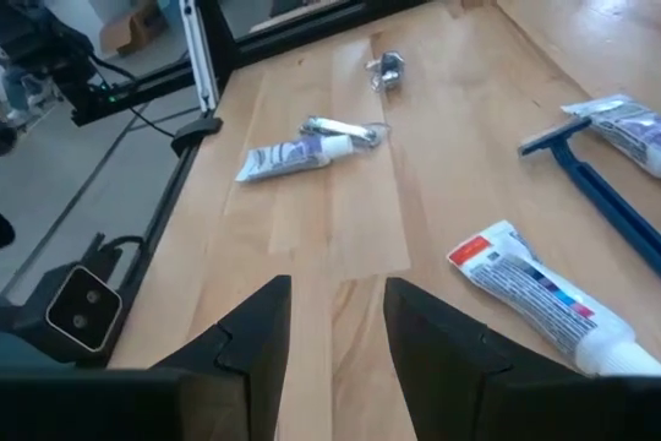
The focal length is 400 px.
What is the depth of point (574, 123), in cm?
23.5
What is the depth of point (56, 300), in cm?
23.4
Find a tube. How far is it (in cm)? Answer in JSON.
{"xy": [544, 294], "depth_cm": 16.4}
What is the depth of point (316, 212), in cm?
28.1
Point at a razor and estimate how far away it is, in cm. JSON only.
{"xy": [611, 202], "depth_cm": 19.8}
